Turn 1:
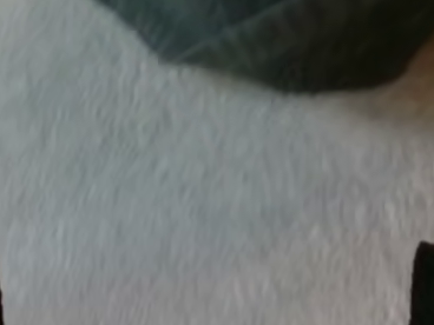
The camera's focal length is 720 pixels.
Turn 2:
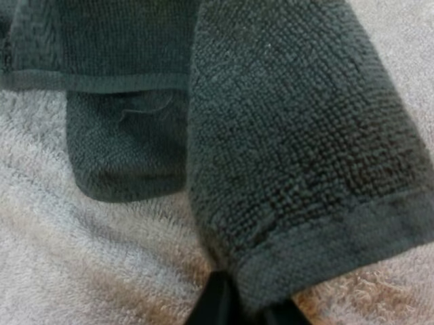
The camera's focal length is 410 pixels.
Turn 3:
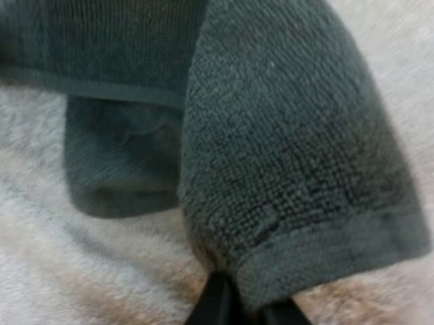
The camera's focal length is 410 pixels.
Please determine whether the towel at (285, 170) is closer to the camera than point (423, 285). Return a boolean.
true
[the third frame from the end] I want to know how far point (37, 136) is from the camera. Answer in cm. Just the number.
33.9
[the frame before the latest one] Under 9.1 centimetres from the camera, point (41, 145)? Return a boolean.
false
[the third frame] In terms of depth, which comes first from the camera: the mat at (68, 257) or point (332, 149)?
point (332, 149)
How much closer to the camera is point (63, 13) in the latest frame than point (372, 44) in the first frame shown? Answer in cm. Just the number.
5.2
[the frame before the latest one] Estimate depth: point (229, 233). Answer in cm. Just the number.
11.0
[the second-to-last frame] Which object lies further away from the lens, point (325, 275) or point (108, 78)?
point (108, 78)
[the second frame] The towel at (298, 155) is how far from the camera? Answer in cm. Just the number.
11.0
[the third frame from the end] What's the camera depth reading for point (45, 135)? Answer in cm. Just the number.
33.5
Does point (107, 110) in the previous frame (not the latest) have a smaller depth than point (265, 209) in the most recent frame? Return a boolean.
false
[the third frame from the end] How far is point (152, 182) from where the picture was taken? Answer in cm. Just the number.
29.9
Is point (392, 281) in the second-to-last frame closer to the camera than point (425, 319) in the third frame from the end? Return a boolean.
false
